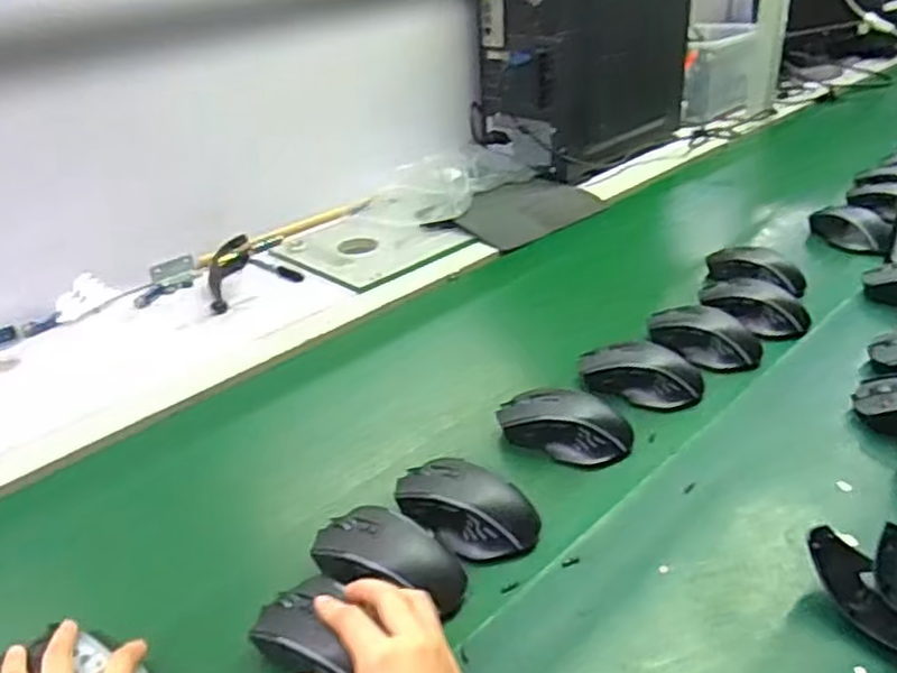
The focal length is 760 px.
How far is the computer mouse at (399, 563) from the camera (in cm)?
53.9
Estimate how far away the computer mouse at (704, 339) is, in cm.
78.4
